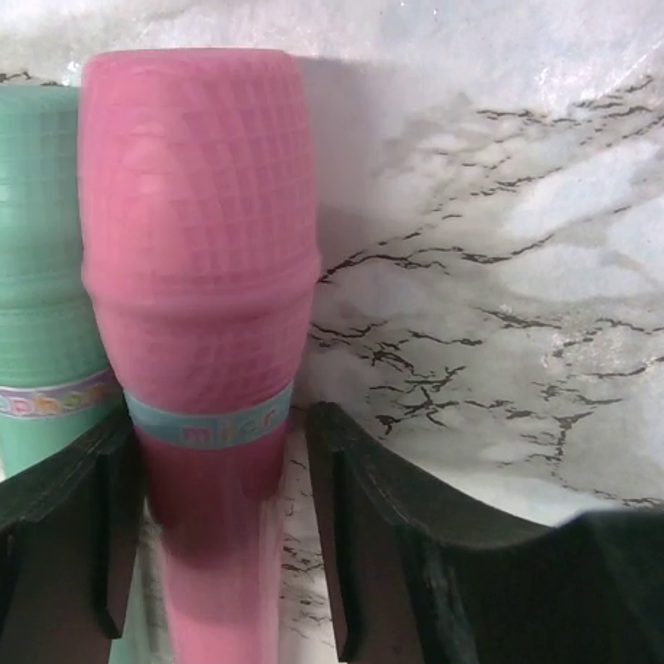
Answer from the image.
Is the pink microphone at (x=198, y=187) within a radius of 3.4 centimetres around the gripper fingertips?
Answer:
No
